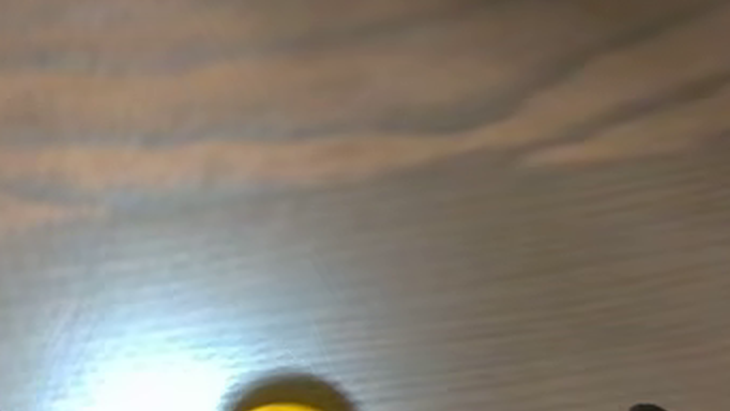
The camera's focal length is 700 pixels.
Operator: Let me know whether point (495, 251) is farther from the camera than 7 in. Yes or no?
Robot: yes
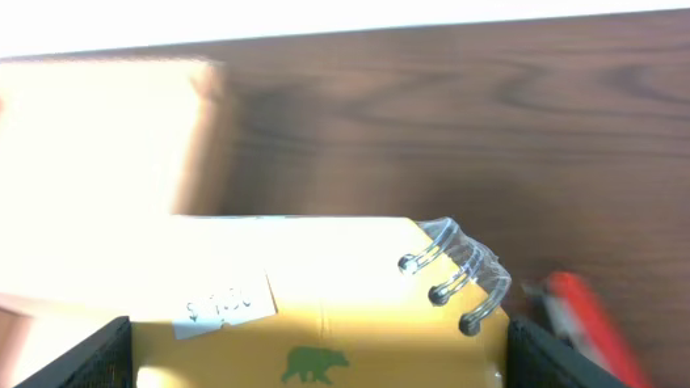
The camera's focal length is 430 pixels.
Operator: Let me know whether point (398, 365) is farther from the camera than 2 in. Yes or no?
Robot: yes
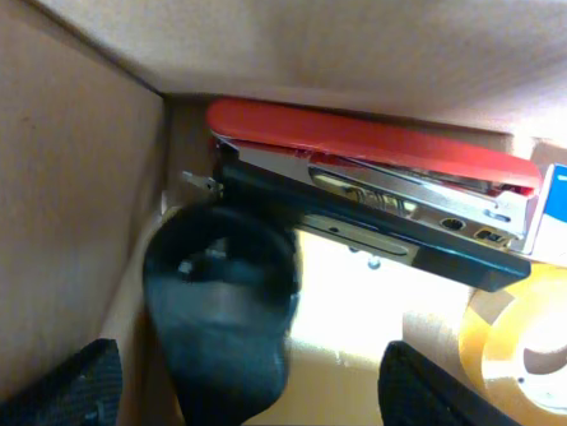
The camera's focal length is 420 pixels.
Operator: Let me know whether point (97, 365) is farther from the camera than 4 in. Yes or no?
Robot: no
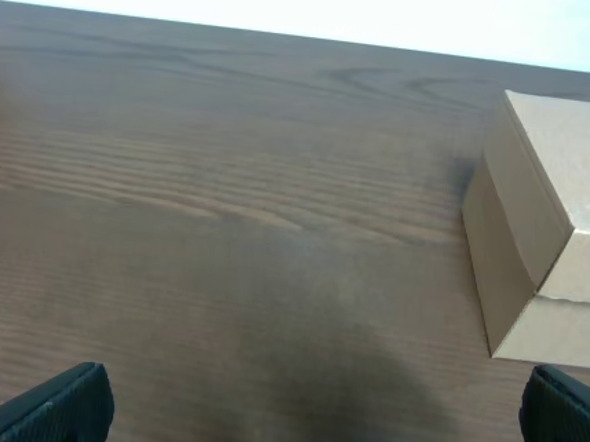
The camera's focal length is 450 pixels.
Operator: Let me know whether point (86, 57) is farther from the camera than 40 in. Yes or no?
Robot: no
